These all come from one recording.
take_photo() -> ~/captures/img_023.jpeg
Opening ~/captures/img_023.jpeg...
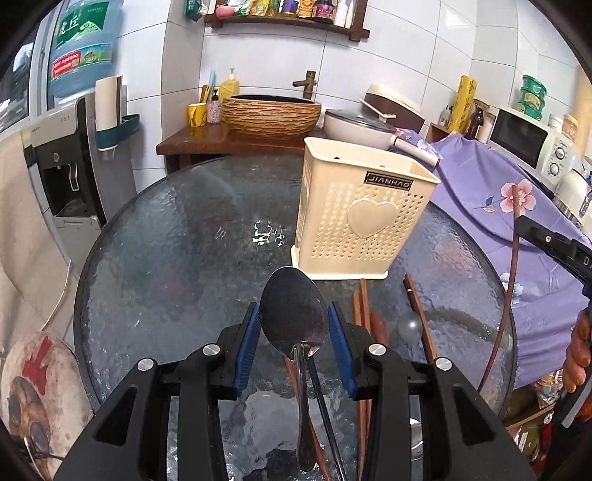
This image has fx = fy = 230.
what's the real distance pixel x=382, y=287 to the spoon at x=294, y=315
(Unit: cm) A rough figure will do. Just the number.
21

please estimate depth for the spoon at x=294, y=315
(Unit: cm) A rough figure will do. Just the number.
12

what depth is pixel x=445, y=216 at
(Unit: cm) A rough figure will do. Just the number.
50

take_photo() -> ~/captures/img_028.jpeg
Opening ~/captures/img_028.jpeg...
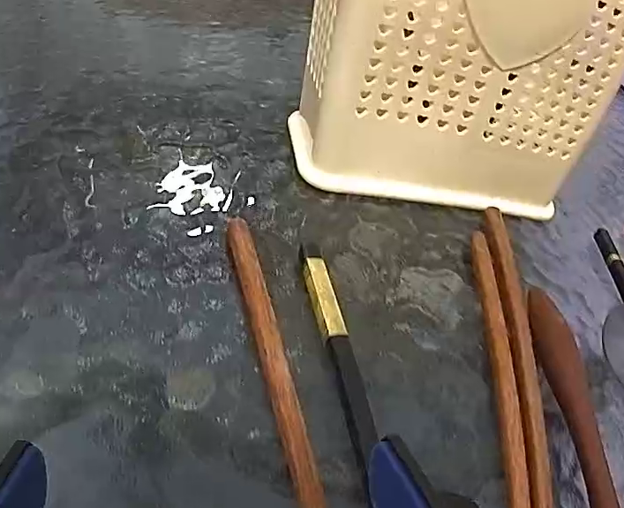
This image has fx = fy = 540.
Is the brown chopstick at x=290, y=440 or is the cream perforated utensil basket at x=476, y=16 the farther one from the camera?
cream perforated utensil basket

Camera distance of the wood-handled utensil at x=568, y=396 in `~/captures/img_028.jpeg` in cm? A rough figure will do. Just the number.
17

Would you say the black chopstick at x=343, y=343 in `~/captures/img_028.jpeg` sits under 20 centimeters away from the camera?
yes

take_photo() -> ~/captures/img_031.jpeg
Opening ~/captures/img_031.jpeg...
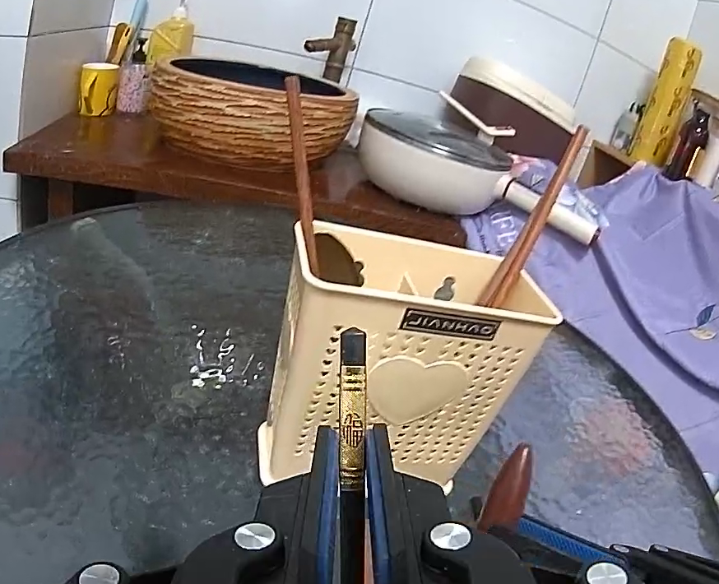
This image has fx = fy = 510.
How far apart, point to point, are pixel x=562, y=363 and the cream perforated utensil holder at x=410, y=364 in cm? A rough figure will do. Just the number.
35

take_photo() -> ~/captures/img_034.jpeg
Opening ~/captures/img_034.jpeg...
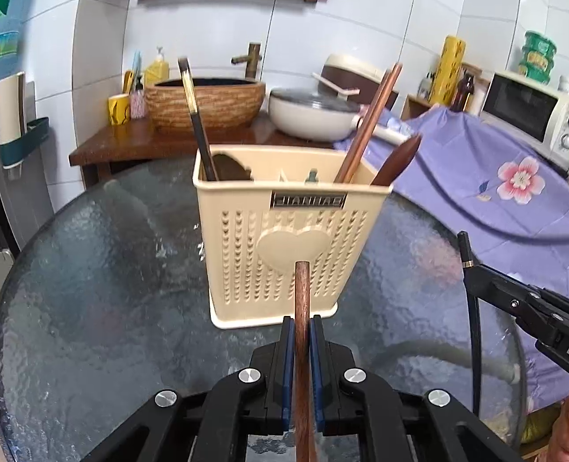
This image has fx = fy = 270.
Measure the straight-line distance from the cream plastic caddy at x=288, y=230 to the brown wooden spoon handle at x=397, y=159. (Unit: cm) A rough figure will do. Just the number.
9

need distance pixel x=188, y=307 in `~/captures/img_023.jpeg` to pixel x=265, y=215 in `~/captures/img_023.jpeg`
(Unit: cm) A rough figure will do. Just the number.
21

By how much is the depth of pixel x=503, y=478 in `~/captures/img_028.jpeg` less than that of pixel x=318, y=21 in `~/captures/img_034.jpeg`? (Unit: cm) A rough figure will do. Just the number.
72

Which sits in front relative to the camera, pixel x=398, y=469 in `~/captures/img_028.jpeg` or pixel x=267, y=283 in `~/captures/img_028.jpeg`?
pixel x=398, y=469 in `~/captures/img_028.jpeg`

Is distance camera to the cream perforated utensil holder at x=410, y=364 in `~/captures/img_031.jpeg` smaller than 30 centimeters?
yes

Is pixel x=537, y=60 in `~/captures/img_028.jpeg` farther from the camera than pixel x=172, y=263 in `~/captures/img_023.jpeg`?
no

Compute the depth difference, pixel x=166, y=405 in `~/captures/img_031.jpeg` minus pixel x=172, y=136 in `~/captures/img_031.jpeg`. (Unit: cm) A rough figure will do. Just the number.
-45

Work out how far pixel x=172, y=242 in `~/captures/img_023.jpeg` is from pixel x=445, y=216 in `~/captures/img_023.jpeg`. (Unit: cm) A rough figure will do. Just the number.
61

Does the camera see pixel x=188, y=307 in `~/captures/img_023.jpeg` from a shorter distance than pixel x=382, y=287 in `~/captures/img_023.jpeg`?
yes

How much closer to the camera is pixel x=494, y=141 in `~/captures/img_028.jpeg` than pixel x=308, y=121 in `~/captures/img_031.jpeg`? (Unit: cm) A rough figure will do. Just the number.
55

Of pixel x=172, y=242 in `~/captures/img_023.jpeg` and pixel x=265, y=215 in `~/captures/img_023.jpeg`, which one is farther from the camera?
pixel x=265, y=215 in `~/captures/img_023.jpeg`

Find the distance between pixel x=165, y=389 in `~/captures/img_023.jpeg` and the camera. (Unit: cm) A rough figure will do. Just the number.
6

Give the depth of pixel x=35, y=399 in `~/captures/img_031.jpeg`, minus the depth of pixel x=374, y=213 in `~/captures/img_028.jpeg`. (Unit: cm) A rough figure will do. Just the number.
7

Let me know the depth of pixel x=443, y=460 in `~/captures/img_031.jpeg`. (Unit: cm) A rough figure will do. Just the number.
31

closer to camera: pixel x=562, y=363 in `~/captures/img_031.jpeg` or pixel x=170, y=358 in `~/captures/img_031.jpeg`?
pixel x=170, y=358 in `~/captures/img_031.jpeg`

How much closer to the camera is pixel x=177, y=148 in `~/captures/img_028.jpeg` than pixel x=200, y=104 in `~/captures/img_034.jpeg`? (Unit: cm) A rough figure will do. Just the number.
40

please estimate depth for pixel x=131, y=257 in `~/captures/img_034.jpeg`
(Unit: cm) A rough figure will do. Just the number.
31

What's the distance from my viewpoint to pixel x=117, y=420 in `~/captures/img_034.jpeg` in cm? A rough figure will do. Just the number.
15

